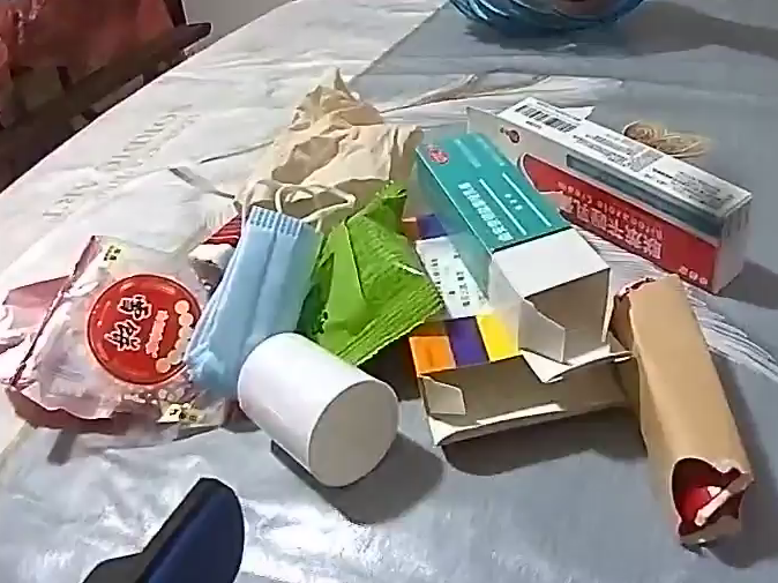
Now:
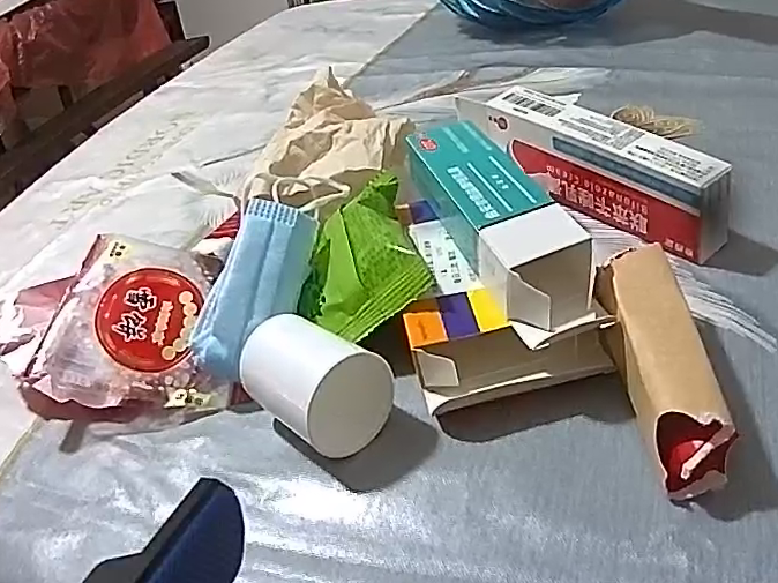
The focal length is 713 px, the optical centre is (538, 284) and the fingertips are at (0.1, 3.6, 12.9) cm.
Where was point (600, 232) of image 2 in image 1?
[614, 257]
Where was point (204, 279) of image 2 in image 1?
[202, 289]
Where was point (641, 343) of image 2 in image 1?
[658, 382]
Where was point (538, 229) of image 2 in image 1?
[554, 256]
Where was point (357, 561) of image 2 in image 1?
out of view
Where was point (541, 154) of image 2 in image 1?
[554, 171]
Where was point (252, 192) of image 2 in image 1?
[253, 198]
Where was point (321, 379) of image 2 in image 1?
[323, 410]
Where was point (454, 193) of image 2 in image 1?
[465, 211]
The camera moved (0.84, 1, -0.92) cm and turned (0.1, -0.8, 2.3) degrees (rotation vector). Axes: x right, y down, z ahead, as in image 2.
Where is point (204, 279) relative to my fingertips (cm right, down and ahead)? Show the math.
Same point in image 1: (202, 289)
Lens distortion: too large to triangulate
Depth ≈ 28.1 cm
Right of the camera ≈ -14.2 cm
Down from the camera ≈ -0.2 cm
From the fingertips = (right, down, depth) − fingertips = (-14.2, -0.2, 28.1) − (0.1, 3.6, 12.9) = (-14.3, -3.8, 15.2) cm
Would closing now pinch that exact spot? no
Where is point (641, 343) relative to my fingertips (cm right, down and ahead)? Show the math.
Same point in image 1: (658, 382)
Lens distortion: small
Corrected for the turn = (658, 382) rotated by (-0.1, 0.8, -2.3) degrees = (672, 378)
Parallax in y = 378 − 343 = 35 px
Pixels from centre = 378 − 284 = 94 px
Depth = (focal length × move down − pixels from centre × move ahead) / parallax = (713 × 1 − 94 × (-0.92)) / 35 = (713 − (-86.48)) / 35 = 799.48 / 35 = 22.8 cm
Right of the camera = (x − centre x) × depth / focal length = (641 − 538) × 22.8 / 713 = 3.3 cm
Down from the camera = (y − centre y) × depth / focal length = (343 − 284) × 22.8 / 713 = 1.9 cm
From the fingertips = (right, down, depth) − fingertips = (3.3, 1.9, 22.8) − (0.1, 3.6, 12.9) = (3.2, -1.7, 9.9) cm
Would closing now pinch that exact spot? no
